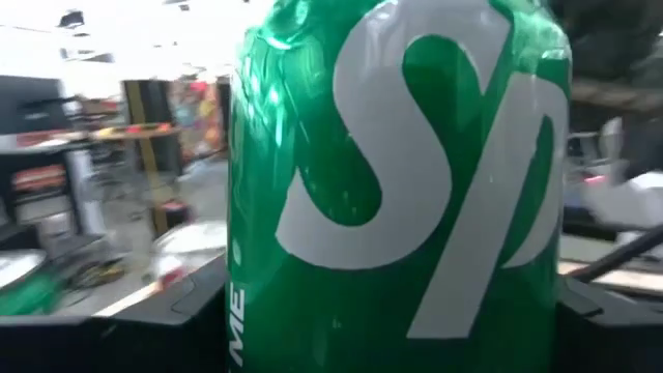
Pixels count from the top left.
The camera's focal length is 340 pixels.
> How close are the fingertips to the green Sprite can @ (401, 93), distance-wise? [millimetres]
Estimated at 66 mm.
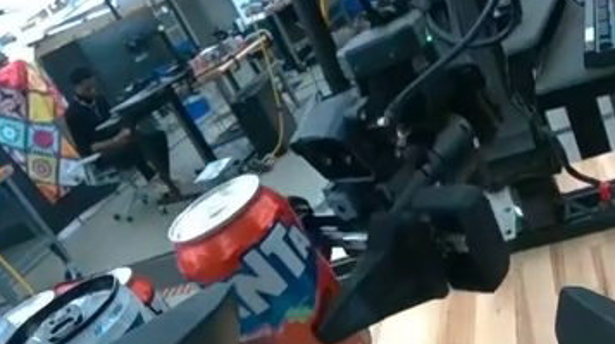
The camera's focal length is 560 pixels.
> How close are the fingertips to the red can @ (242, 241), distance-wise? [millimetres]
Estimated at 167 mm.
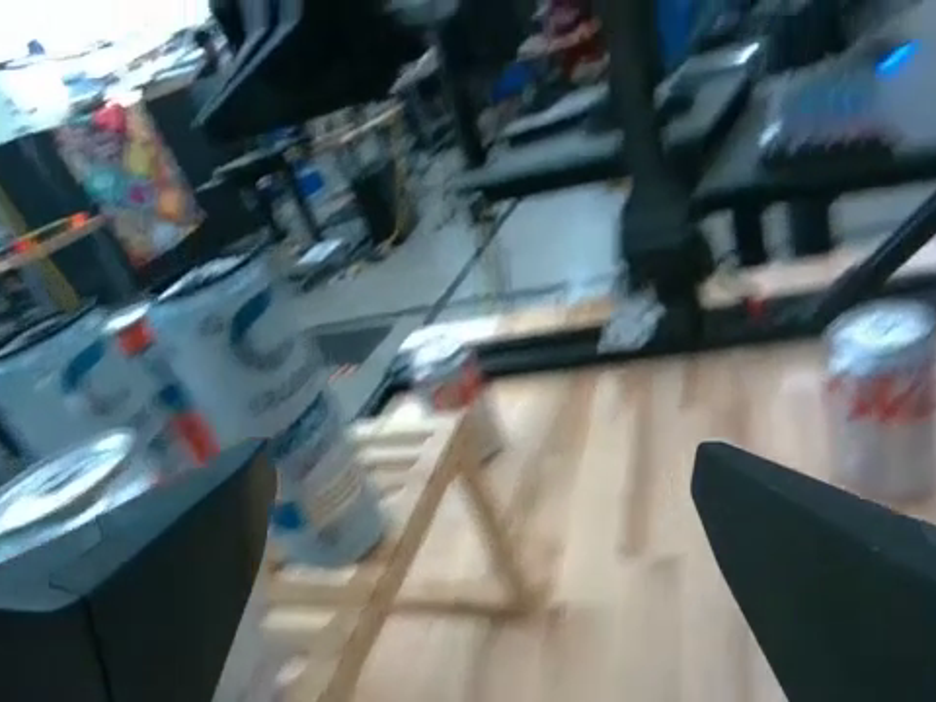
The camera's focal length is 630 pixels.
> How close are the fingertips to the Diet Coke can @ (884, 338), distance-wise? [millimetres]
Estimated at 394 mm.
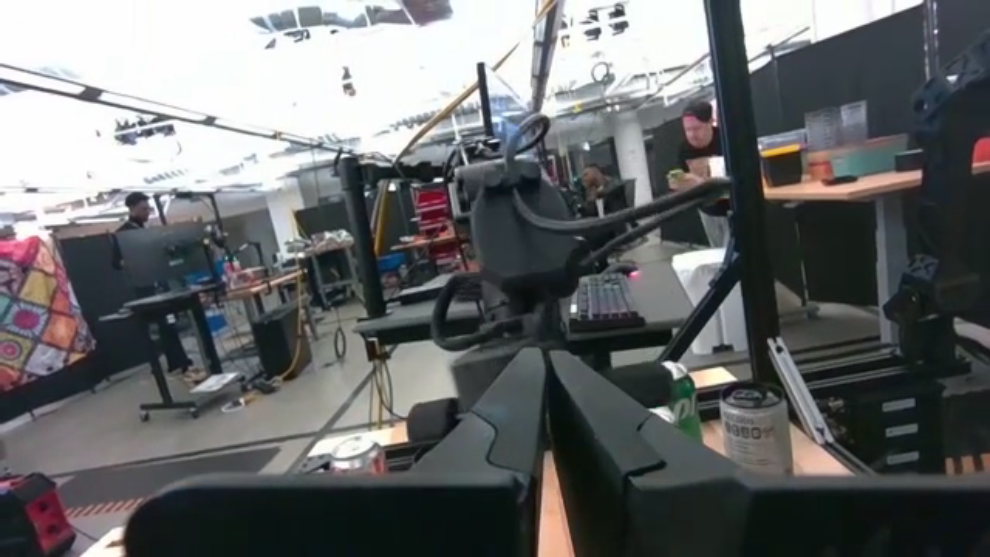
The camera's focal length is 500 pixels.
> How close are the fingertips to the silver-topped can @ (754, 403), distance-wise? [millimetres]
Estimated at 423 mm.
